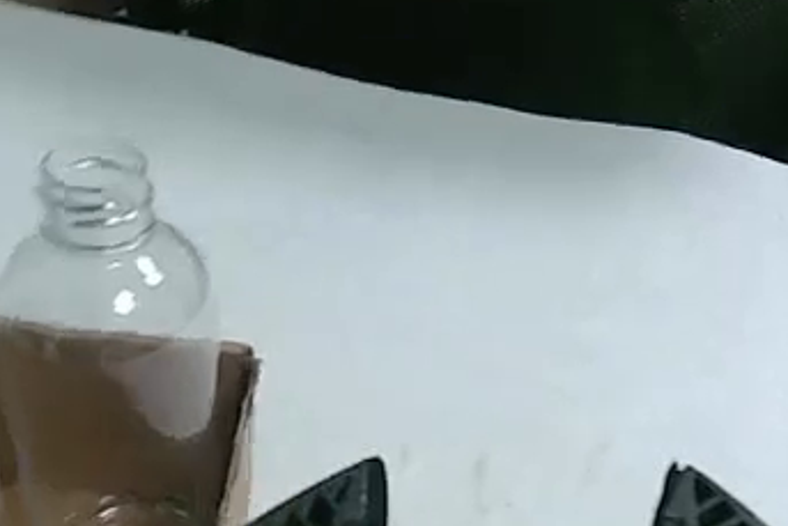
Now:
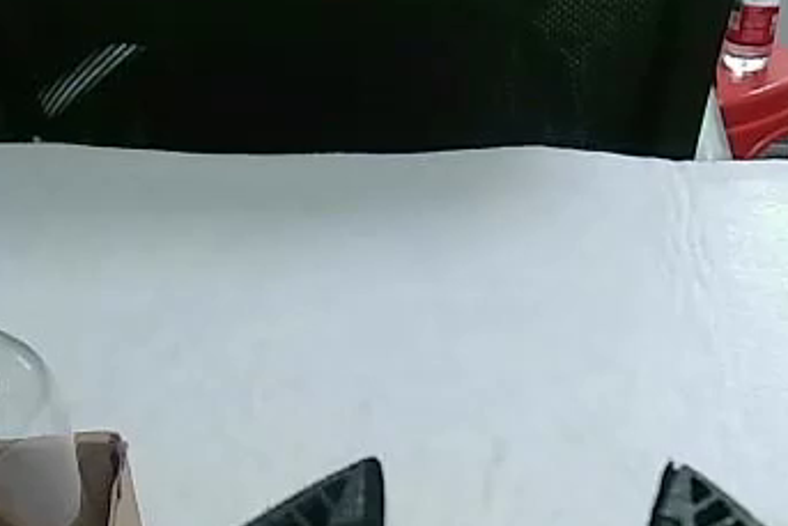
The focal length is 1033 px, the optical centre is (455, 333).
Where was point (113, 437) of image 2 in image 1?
[247, 351]
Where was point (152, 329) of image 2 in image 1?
[273, 247]
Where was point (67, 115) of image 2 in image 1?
[203, 10]
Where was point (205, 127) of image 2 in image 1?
[336, 52]
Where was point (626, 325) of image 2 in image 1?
[745, 332]
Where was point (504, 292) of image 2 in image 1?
[625, 276]
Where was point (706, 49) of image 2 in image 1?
out of view
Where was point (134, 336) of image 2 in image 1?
[255, 251]
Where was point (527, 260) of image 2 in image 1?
[652, 248]
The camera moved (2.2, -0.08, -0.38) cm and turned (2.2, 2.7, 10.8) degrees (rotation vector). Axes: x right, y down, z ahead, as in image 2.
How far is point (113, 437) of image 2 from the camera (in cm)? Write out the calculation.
Same point in image 1: (247, 351)
Lens distortion: small
Corrected for the turn = (247, 351) rotated by (-2.2, -2.7, -10.8) degrees = (207, 435)
Disparity in x = 207 − 113 = 94 px
Pixels from centre = 207 − 455 = -248 px
Depth = (focal length × move right − pixels from centre × move ahead) / disparity = (1033 × 2.2 − (-248) × (-0.38)) / 94 = (2272.6 − 94.24) / 94 = 2178.36 / 94 = 23.2 cm
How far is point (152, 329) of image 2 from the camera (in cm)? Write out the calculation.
Same point in image 1: (273, 247)
Lens distortion: small
Corrected for the turn = (273, 247) rotated by (-2.2, -2.7, -10.8) degrees = (214, 326)
Disparity in x = 214 − 152 = 62 px
Pixels from centre = 214 − 455 = -241 px
Depth = (focal length × move right − pixels from centre × move ahead) / disparity = (1033 × 2.2 − (-241) × (-0.38)) / 62 = (2272.6 − 91.58) / 62 = 2181.02 / 62 = 35.2 cm
